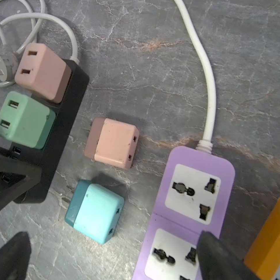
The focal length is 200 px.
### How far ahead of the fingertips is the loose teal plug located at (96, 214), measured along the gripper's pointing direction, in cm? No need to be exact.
About 7 cm.

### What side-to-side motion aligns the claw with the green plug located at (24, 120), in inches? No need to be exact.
Left: 3 in.

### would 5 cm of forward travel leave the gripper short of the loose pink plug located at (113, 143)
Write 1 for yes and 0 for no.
1

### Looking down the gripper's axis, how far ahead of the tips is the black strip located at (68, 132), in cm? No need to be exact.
About 14 cm.

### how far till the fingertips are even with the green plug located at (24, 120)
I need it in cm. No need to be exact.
About 10 cm.

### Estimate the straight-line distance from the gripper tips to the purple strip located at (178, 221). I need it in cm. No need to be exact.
About 8 cm.

